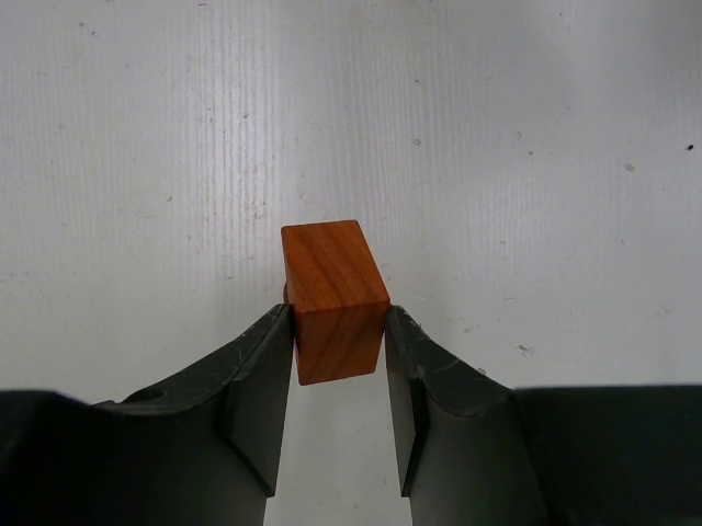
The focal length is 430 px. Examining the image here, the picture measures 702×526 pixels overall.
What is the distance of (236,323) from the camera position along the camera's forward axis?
21.7 cm

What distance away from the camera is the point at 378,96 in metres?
0.224

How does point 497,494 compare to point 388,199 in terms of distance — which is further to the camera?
point 388,199

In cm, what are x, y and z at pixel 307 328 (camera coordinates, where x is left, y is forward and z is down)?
(1.4, 13.4, 1.8)

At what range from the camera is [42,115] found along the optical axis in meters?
0.204

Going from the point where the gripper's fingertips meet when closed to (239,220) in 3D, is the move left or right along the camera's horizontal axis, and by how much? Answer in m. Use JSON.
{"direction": "left", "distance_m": 0.052}

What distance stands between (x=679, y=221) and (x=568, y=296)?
3.18 inches

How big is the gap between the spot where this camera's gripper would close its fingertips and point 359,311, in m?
0.018

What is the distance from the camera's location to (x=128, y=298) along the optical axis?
21.0 centimetres

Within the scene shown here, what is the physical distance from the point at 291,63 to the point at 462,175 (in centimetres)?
10.6

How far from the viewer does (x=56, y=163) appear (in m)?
0.205

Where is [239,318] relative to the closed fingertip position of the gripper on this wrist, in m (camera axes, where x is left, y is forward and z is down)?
(0.052, 0.068, 0.009)

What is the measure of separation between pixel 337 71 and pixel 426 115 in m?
0.052

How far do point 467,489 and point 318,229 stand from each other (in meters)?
0.113

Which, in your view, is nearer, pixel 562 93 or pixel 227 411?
pixel 227 411

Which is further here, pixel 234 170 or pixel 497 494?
pixel 234 170

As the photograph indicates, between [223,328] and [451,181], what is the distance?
14.1 centimetres

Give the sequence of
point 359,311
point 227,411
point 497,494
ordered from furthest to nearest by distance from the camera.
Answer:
point 359,311, point 227,411, point 497,494

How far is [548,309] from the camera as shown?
0.777 ft

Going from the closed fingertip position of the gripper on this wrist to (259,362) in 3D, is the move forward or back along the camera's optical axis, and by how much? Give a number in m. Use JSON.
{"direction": "back", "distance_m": 0.052}

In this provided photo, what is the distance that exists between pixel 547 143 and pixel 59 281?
26.2 cm

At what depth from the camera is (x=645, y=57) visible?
0.791 feet

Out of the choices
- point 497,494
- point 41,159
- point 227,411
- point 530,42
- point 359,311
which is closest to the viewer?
point 497,494

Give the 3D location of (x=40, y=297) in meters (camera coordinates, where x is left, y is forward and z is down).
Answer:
(0.152, 0.205, 0.014)

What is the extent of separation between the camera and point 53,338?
0.206 meters

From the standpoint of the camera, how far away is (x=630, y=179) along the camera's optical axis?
0.791 feet

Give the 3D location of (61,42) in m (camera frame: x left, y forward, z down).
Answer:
(0.141, 0.205, -0.109)
